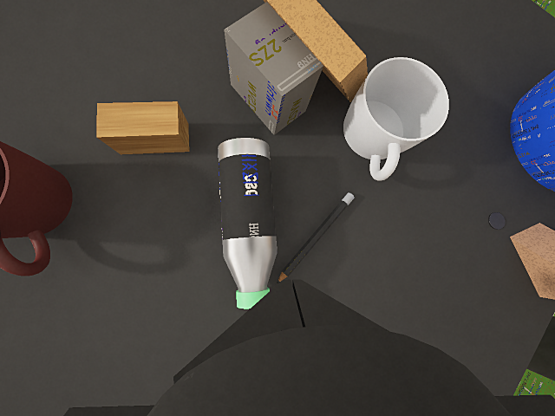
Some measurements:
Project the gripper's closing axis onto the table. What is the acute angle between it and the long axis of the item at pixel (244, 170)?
86 deg
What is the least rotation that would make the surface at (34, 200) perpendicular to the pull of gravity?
88 deg
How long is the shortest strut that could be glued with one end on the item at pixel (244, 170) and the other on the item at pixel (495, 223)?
0.244 m
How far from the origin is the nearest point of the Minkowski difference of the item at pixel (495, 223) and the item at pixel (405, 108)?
0.125 m
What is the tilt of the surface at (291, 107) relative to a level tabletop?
90 deg
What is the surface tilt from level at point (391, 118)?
0 deg
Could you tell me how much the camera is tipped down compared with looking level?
80 deg
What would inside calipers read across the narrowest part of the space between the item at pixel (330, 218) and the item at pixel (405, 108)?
0.026 m
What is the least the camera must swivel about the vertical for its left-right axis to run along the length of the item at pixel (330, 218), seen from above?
49 deg
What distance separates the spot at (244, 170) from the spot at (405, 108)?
0.197 m
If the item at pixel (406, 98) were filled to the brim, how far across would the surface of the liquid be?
0.077 m
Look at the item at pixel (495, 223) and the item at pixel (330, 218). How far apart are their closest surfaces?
0.158 m
